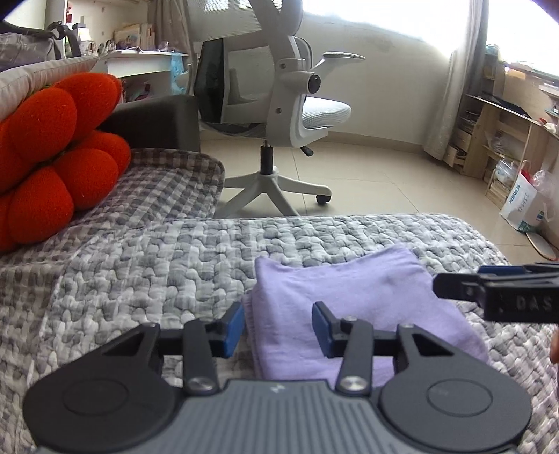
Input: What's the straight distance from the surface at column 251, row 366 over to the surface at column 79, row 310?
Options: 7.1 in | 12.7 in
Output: 7.1 in
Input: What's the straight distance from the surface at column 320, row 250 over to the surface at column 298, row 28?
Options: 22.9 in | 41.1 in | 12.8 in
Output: 22.9 in
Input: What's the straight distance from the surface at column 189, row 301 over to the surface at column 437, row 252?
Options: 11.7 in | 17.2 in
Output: 11.7 in
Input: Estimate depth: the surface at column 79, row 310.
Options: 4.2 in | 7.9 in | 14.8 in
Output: 7.9 in
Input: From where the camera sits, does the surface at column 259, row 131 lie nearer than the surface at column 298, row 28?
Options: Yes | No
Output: No
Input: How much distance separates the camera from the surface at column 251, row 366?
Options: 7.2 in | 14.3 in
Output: 7.2 in
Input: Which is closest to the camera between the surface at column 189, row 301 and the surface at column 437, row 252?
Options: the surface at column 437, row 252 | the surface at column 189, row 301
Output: the surface at column 189, row 301
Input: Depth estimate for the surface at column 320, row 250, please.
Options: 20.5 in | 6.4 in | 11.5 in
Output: 11.5 in
